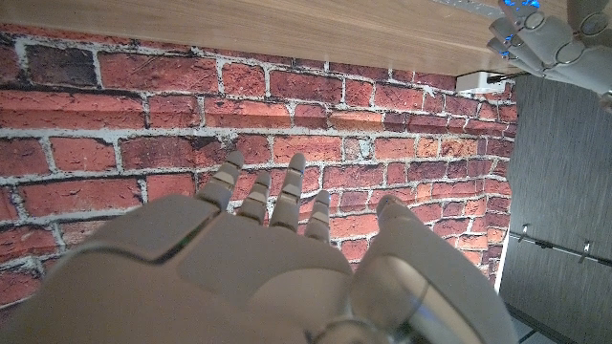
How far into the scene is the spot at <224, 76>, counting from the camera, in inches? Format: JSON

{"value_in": 16.8}

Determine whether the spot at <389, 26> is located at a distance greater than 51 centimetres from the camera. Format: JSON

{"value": false}

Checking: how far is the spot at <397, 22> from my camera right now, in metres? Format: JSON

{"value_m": 0.342}

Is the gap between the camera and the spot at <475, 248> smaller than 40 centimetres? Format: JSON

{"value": false}

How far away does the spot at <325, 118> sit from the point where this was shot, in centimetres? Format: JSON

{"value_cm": 52.6}

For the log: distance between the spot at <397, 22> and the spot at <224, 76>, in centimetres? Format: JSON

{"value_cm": 32.7}

